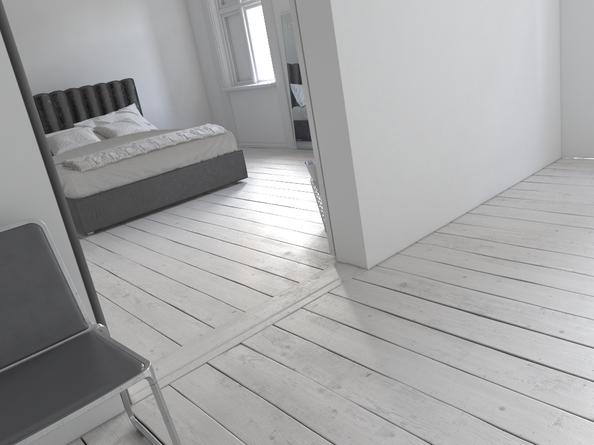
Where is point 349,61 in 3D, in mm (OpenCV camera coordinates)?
(243, -740, 2382)

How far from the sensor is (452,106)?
2966mm

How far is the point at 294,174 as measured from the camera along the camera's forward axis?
16.5 ft

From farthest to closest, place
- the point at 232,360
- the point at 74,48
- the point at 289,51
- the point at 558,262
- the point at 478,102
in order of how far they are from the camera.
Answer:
the point at 74,48 → the point at 289,51 → the point at 478,102 → the point at 558,262 → the point at 232,360

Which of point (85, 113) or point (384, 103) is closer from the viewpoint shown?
point (384, 103)

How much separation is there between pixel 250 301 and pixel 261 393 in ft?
2.48

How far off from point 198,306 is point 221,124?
5.25 metres

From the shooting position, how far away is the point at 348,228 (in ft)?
8.75

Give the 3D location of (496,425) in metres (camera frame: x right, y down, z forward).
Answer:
(0.58, 0.60, 1.50)

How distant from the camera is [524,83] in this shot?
3.47 metres

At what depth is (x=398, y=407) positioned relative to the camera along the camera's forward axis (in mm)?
1636

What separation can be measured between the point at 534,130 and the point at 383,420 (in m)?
2.81

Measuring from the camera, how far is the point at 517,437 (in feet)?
4.75

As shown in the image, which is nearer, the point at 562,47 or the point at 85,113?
the point at 562,47

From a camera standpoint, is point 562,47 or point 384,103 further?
point 562,47

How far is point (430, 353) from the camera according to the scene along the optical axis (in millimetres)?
1882

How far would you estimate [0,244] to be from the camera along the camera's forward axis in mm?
1426

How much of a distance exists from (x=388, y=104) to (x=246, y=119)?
15.0ft

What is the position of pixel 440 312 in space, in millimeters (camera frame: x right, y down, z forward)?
(597, 383, 2140)

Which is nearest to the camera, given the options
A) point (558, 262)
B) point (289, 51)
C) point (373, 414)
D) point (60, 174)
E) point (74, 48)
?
point (373, 414)

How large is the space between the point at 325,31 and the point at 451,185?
4.09 ft

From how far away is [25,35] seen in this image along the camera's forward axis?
19.4ft

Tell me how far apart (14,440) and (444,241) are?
2.27m
